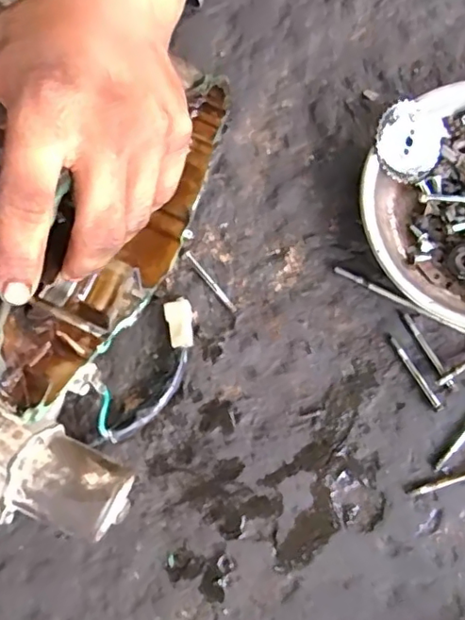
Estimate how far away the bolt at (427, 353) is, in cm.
43.5
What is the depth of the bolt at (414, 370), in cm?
43.1
